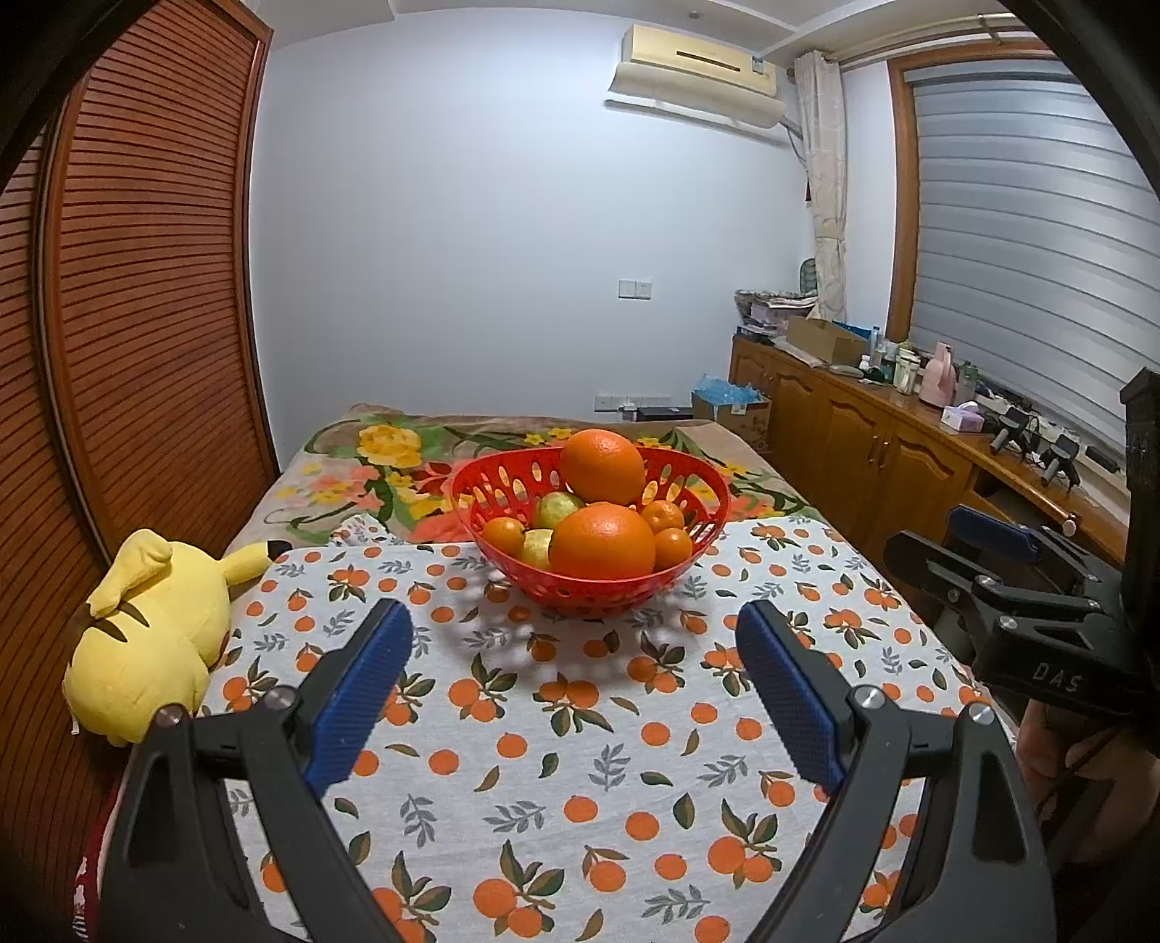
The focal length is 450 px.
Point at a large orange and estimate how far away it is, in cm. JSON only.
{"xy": [602, 542], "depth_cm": 32.4}
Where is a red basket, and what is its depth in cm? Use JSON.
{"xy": [505, 482], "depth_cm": 46.8}
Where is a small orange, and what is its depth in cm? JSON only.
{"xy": [501, 532], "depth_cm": 36.7}
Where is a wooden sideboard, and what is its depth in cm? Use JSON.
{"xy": [871, 456], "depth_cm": 136.6}
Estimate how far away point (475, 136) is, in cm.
158.1
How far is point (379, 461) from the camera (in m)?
1.19
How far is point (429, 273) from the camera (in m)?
1.88
